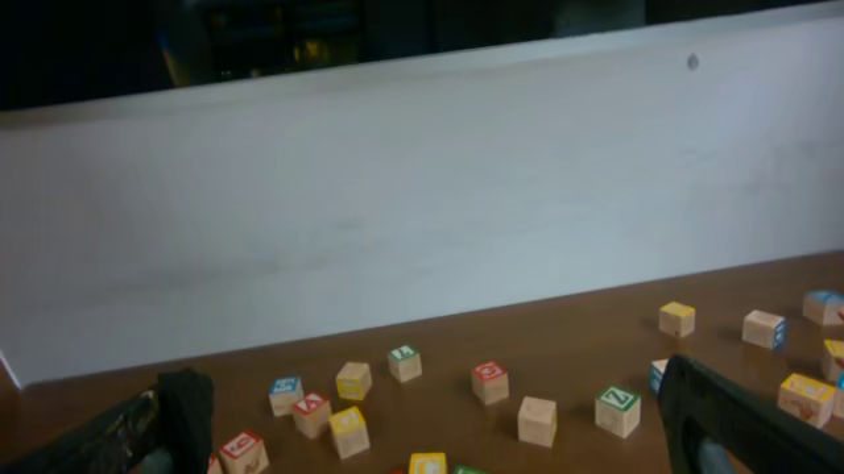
**Would the hand remain short of the red-lettered cube seen at (311, 408) following a 10 centimeters forward move along its axis? Return a boolean.**
true

**how do i move the hand so it points straight at the block seen at (616, 402), left/right and up/down
[cm] Positive means right and down.**
[18.4, 24.4]

**For alignment with the red-lettered cube seen at (311, 408), is a rightward move of the end effector required? Return a boolean.**
false

